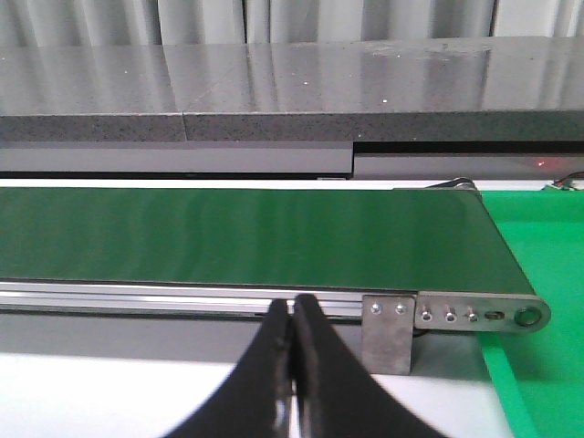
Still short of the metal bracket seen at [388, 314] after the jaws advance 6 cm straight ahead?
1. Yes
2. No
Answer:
1
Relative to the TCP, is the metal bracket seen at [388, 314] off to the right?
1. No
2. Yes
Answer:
2
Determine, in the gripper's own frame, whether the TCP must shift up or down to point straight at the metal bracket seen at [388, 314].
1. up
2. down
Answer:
2
